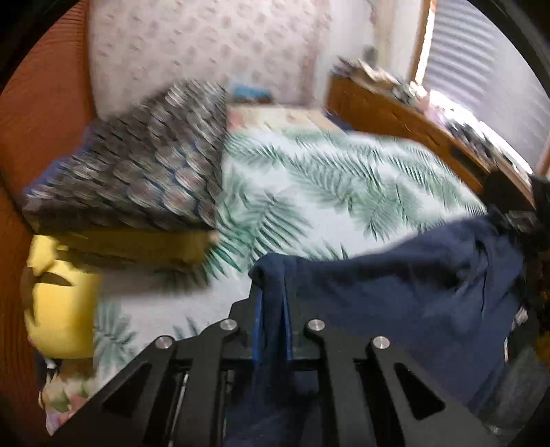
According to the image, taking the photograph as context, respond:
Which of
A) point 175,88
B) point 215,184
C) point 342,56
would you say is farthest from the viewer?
point 342,56

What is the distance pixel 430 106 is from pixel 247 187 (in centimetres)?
181.2

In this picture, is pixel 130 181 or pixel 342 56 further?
pixel 342 56

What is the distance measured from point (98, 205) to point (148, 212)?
4.2 cm

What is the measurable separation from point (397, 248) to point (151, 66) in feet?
7.09

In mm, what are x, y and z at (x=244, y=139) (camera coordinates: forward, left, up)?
(322, 46, 144)

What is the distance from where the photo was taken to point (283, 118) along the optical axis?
118.8 centimetres

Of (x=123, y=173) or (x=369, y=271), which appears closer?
(x=123, y=173)

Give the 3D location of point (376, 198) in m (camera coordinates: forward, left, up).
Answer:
(0.255, -0.137, 0.039)

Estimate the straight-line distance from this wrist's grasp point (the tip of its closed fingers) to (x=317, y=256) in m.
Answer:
0.07

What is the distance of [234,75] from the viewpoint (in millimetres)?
1603

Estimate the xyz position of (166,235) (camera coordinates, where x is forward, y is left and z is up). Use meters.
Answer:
(0.133, 0.073, -0.005)

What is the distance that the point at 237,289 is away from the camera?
15.6 cm

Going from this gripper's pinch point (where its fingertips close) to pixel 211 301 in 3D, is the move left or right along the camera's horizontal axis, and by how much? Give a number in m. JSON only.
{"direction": "left", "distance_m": 0.047}

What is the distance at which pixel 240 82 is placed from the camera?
1668 millimetres

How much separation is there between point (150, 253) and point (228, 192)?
112mm

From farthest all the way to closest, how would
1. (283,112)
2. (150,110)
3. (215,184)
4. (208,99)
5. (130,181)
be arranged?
(283,112), (208,99), (150,110), (215,184), (130,181)

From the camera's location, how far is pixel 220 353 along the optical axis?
0.06 meters

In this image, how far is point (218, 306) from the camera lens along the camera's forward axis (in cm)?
14.8

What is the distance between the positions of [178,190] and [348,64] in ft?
7.48

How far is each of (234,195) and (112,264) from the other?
14.5 cm

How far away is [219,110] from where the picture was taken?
0.715 ft

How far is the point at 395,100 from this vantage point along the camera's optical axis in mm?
1306

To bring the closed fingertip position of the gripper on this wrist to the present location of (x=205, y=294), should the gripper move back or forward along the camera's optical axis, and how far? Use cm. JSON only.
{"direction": "forward", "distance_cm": 2.2}

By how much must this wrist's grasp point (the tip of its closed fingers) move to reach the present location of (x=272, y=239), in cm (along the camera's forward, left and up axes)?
(5.9, 0.0, 2.4)

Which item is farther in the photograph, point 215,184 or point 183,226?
point 215,184

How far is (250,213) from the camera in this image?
0.21 m
